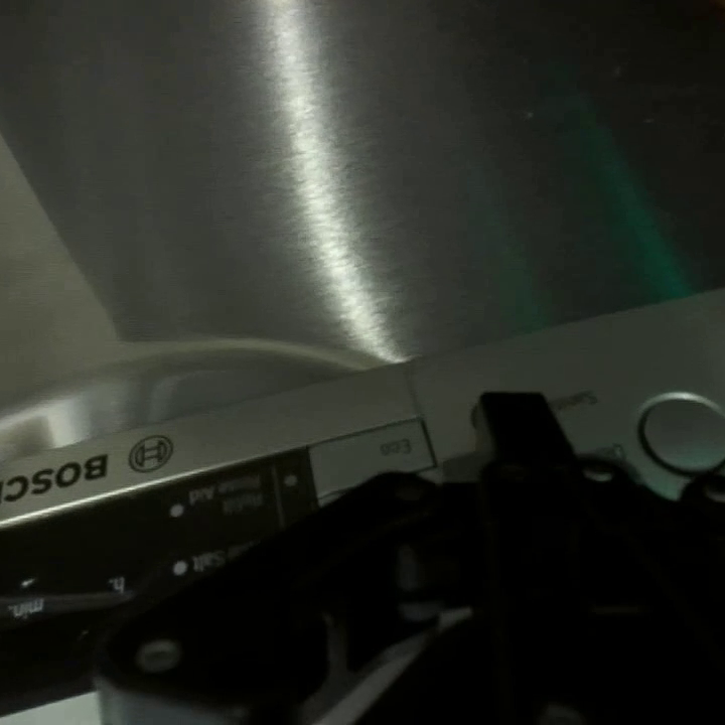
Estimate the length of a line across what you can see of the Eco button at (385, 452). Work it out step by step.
Actual size: about 2.8 cm
Endpoints: (313, 476), (426, 439)
Size in the image = sqrt((426 - 313)^2 + (476 - 439)^2) = 119 px
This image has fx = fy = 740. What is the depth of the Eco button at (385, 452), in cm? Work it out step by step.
Distance from the camera = focal length * actual size / size in the image = 740 * 2.8 / 119 = 17.4 cm
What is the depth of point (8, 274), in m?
0.296
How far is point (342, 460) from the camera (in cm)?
17.7
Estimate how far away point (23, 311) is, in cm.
27.6
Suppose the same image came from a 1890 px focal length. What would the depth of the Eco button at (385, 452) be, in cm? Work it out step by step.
Distance from the camera = focal length * actual size / size in the image = 1890 * 2.8 / 119 = 44.5 cm
